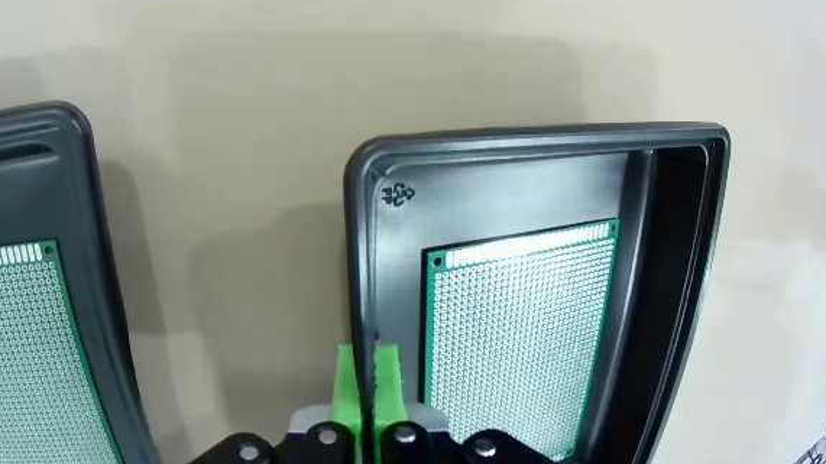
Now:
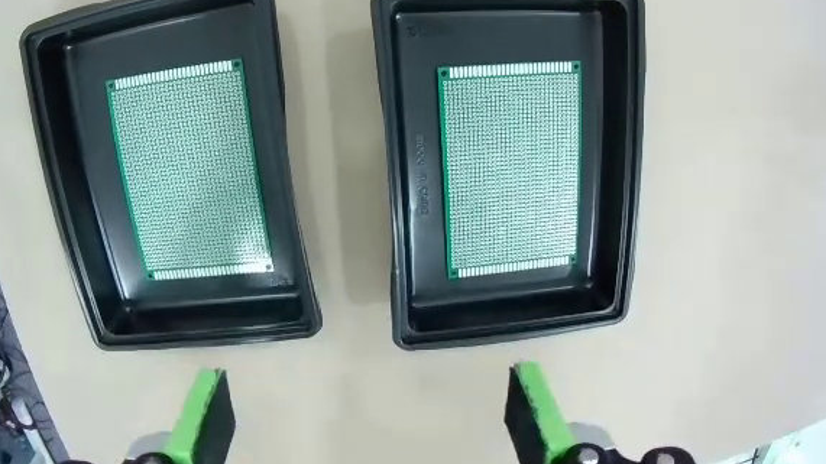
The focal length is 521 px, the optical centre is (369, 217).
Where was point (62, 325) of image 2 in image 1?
out of view
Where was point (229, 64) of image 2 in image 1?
[37, 249]
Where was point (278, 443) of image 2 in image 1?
out of view
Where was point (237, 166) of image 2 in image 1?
[70, 398]
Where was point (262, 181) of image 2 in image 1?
[109, 416]
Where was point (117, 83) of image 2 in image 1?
out of view
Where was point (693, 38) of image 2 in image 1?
hidden
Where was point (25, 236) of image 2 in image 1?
out of view
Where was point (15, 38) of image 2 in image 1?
out of view
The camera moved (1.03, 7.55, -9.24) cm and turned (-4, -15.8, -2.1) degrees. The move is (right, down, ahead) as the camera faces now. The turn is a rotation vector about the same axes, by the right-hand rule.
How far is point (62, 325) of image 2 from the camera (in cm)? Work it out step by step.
Same point in image 1: out of view, so can't triangulate
Depth by eye ≈ 30.8 cm
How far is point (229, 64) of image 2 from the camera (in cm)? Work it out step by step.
Same point in image 1: (37, 249)
Lens distortion: too large to triangulate
Depth by eye ≈ 25.4 cm
